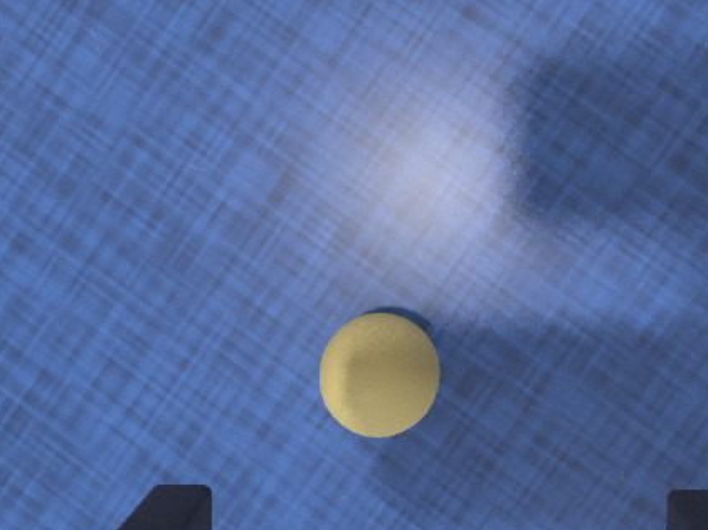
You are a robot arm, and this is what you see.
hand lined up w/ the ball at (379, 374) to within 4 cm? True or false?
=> True
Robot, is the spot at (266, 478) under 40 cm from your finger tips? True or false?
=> True
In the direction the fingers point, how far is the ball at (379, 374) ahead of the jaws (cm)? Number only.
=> 11.9
